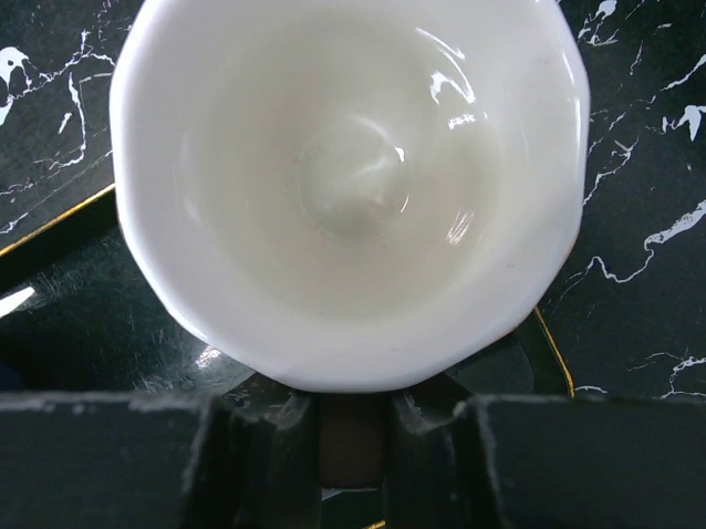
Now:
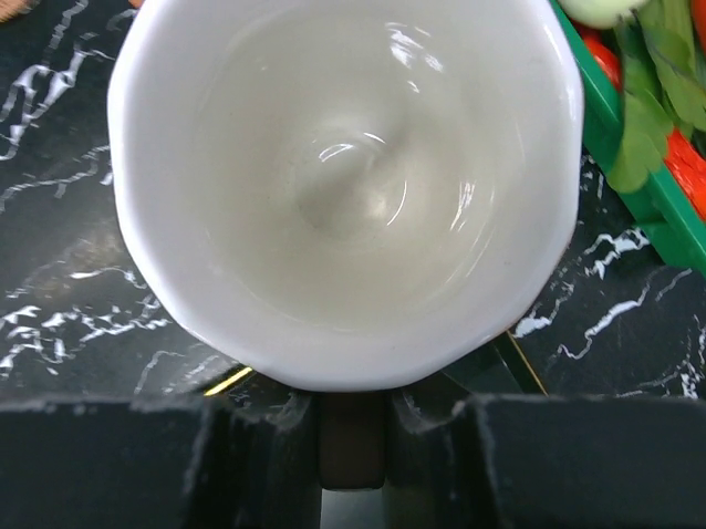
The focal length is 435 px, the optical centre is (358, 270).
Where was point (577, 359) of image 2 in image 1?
[621, 283]
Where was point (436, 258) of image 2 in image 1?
moved
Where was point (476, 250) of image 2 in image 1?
moved
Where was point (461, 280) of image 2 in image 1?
moved
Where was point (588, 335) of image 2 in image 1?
[649, 244]
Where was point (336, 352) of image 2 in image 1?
moved
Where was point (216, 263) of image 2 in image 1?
moved
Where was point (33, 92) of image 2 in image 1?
out of view
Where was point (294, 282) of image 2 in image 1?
moved
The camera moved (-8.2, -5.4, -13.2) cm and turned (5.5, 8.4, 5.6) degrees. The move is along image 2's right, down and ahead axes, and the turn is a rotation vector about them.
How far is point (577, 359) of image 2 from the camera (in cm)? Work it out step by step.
Same point in image 1: (621, 283)
Lens distortion: small
Corrected for the turn = (621, 283) rotated by (-5.5, -8.4, -5.6) degrees = (543, 301)
Shift in y = 301 - 359 = -58 px
Pixels from centre = 301 - 270 = 31 px
Depth = (focal length * move down - pixels from centre * move ahead) / shift = (435 * (-5.4) - 31 * (-13.2)) / (-58) = (-2349 - (-409.2)) / (-58) = -1939.8 / (-58) = 33.4 cm
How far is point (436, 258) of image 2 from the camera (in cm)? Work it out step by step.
Same point in image 1: it moved, so can't triangulate
Depth ~ 10.3 cm
